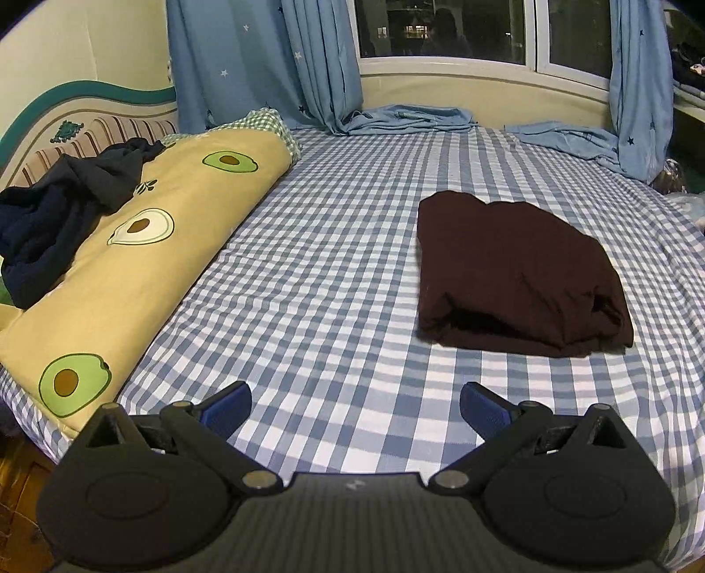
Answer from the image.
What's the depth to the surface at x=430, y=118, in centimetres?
114.7 cm

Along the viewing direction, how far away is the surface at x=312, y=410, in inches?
13.9 in

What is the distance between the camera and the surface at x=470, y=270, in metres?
0.416 m

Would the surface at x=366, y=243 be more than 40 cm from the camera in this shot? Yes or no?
yes

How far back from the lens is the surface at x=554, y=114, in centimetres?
105.0 cm

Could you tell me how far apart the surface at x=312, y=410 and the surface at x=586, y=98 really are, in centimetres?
158.0 cm

